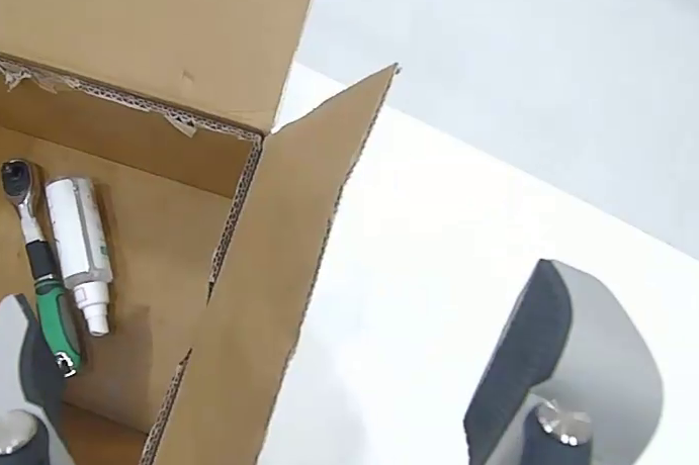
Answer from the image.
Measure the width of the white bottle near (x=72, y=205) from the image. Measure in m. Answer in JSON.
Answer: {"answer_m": 0.040}
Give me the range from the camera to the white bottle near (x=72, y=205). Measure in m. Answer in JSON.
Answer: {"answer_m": 0.410}
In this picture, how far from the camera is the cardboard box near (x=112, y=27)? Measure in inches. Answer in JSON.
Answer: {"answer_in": 11.7}
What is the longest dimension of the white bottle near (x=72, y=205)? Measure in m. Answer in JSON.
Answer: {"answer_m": 0.134}
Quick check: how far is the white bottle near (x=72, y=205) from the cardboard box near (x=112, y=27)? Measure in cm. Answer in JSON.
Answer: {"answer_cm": 17.0}
